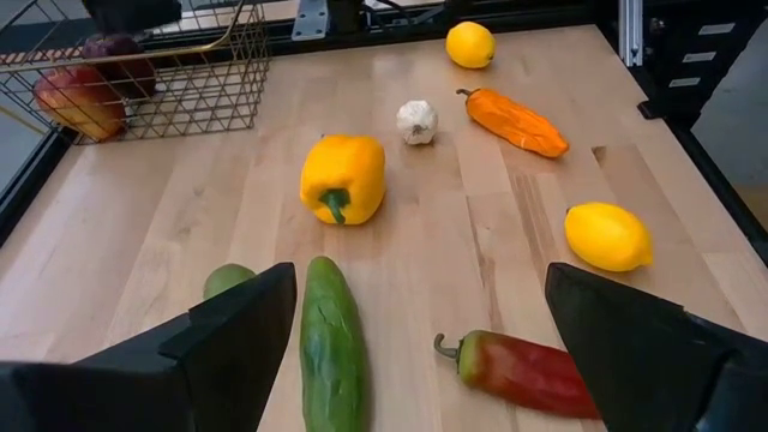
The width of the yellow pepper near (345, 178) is 7 centimeters.
